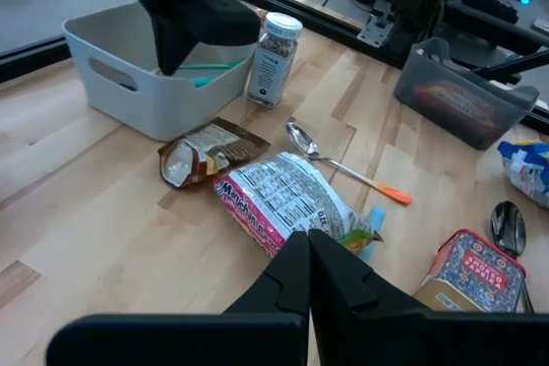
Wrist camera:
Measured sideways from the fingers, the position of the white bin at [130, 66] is 5.5 inches left.
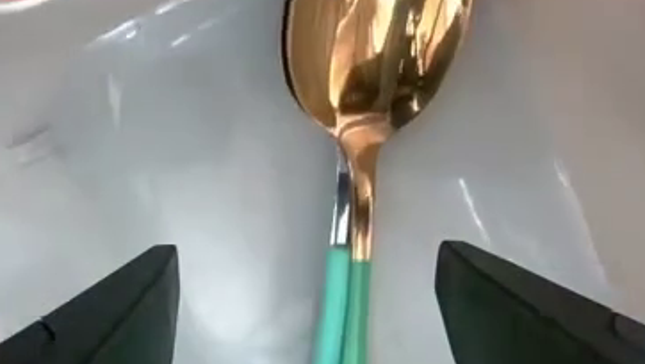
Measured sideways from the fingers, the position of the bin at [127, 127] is 1.9 inches left.
